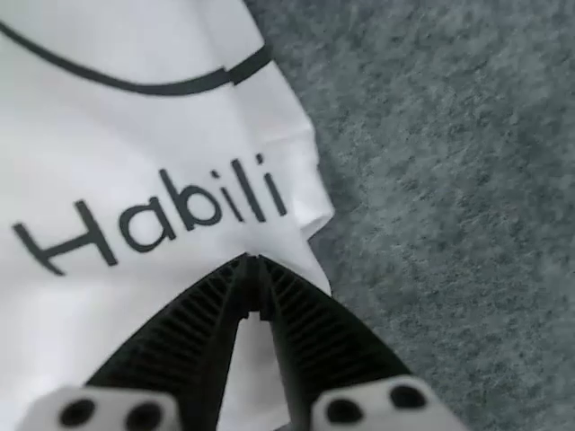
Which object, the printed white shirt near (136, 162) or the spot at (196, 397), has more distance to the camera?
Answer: The printed white shirt near (136, 162) sits farther back.
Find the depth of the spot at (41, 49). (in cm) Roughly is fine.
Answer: Estimated at 12 cm.
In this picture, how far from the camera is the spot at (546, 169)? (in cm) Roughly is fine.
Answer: Close to 14 cm.
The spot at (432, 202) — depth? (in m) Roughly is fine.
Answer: It's 0.14 m away.
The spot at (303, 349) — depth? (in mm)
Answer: Close to 92 mm.
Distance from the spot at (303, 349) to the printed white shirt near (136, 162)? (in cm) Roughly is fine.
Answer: approx 8 cm
